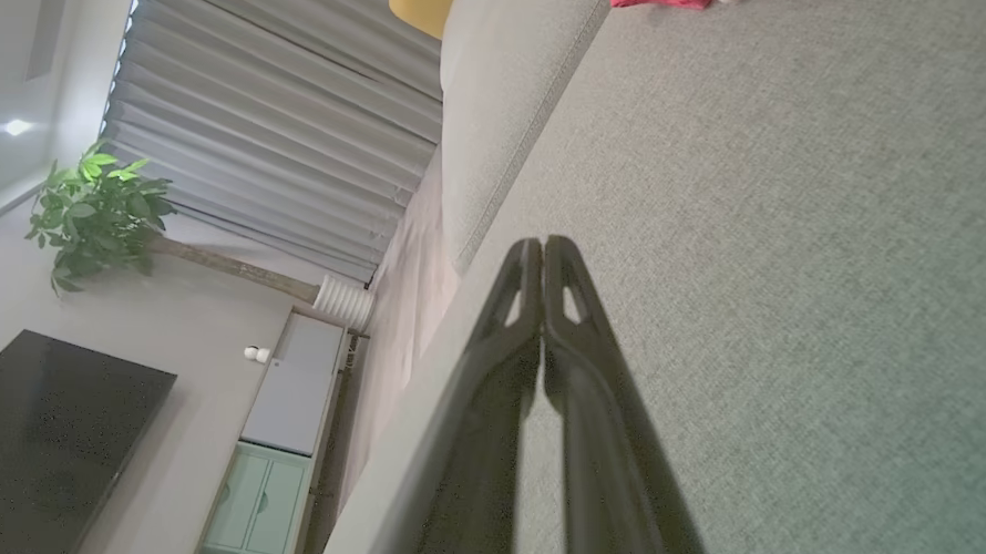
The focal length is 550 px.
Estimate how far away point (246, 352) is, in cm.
323.7
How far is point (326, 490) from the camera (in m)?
2.69
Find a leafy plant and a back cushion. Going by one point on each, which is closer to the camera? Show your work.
Leafy plant: at (100, 207), depth ~ 301.2 cm
Back cushion: at (519, 74), depth ~ 73.0 cm
Compare the depths: 73.0 < 301.2
Closer to the camera: back cushion
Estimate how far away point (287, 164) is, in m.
3.98
